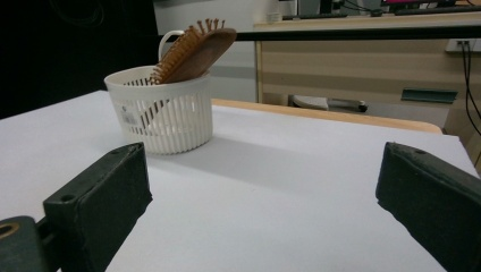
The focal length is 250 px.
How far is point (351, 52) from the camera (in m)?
1.28
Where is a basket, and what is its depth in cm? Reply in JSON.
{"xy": [165, 111], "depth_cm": 31.3}
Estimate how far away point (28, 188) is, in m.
0.29
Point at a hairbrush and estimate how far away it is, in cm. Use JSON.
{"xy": [197, 48], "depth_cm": 26.6}
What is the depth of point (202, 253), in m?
0.20
